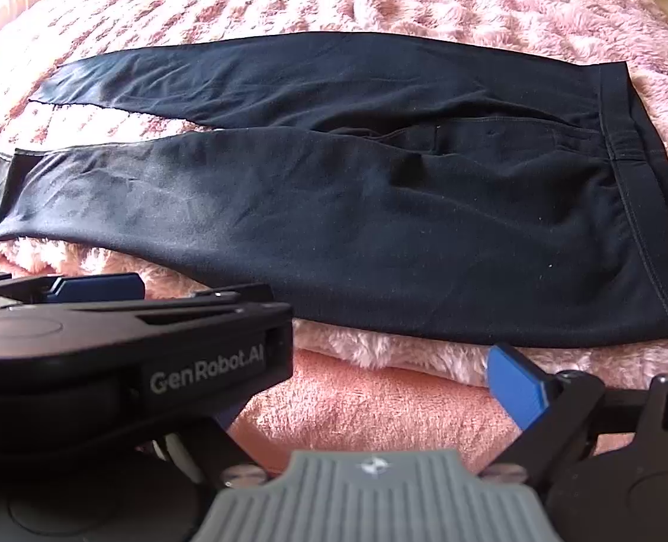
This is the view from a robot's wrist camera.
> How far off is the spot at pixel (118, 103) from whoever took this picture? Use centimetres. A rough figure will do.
57
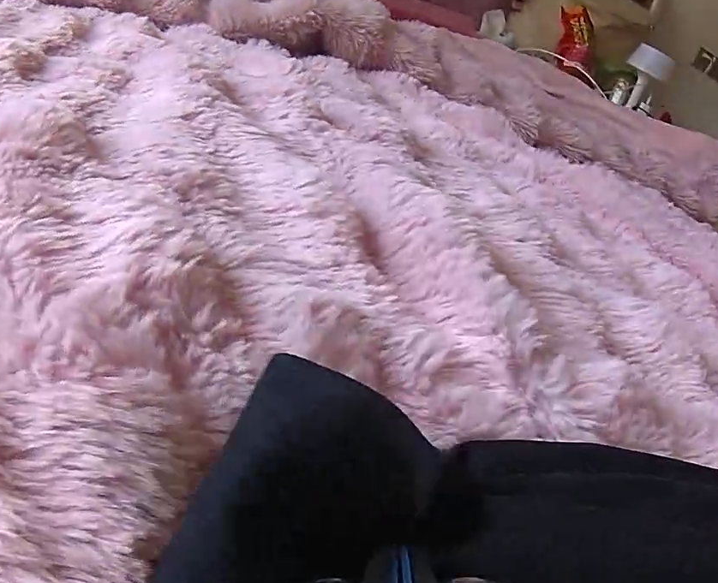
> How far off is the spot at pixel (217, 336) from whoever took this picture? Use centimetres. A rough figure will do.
19
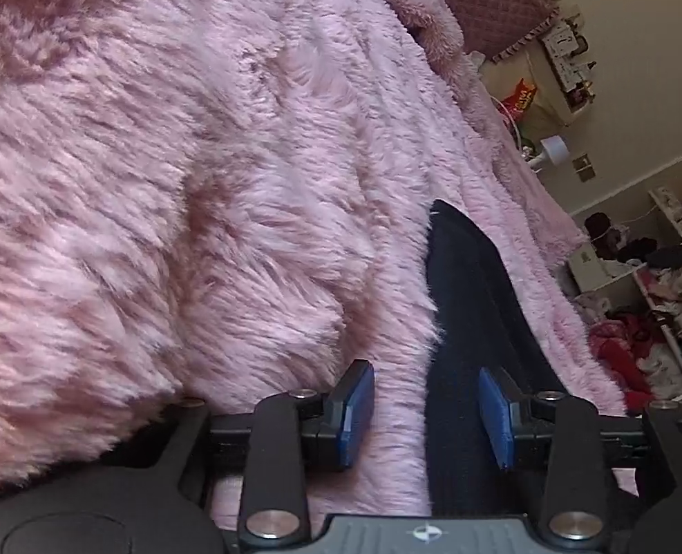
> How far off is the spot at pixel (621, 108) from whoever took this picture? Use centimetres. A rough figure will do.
232
